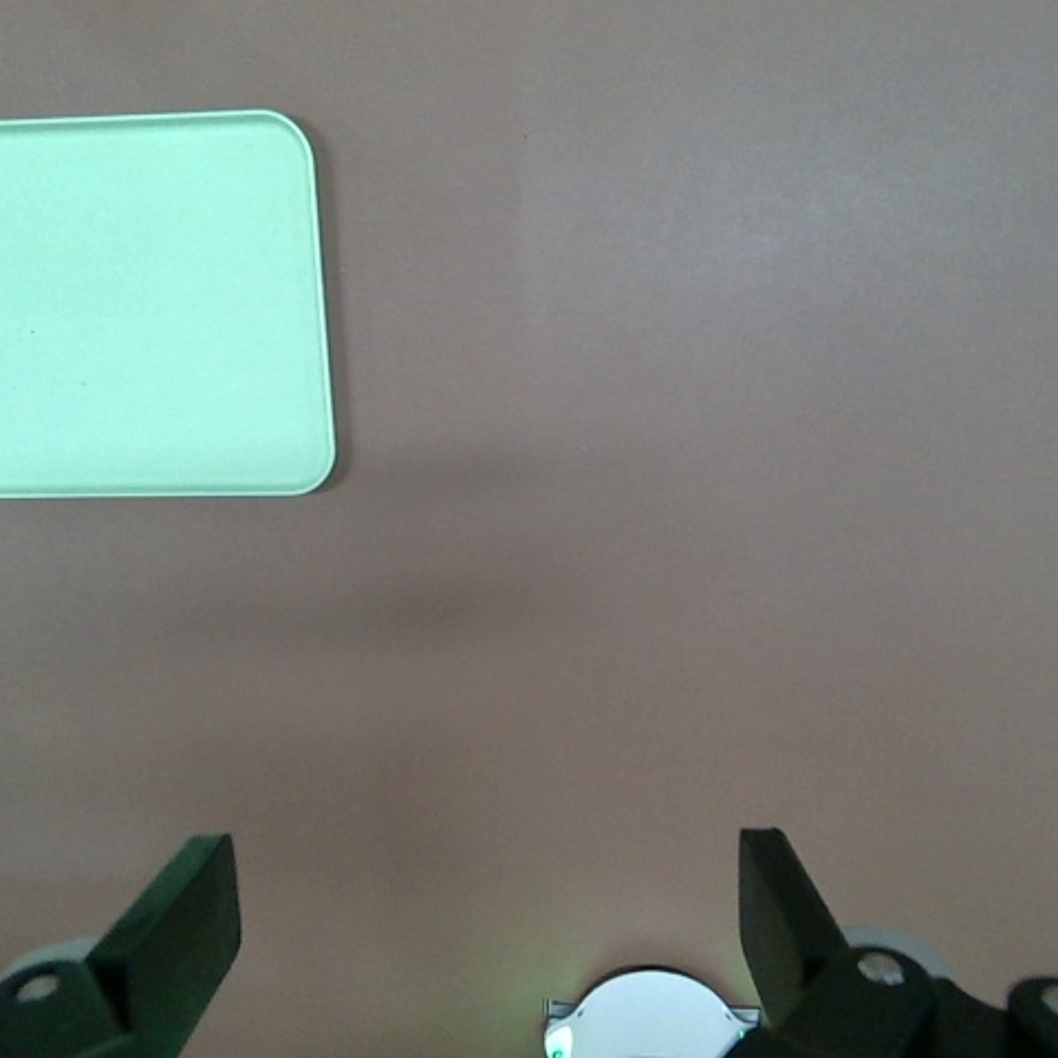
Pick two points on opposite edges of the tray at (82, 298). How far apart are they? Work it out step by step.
True span ≈ 26.6 cm
Edges: (73, 120), (88, 494)
Span in pixels = √((88 − 73)² + (494 − 120)²) = 374 px
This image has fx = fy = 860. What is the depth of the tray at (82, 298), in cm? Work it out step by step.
Depth = focal length × true span ÷ span in pixels = 860 × 26.6 ÷ 374 = 61.2 cm
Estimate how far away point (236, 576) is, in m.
0.660
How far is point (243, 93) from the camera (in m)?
0.575
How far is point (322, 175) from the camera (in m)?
0.585
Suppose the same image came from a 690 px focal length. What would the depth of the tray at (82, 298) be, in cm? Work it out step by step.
Depth = focal length × true span ÷ span in pixels = 690 × 26.6 ÷ 374 = 49.1 cm
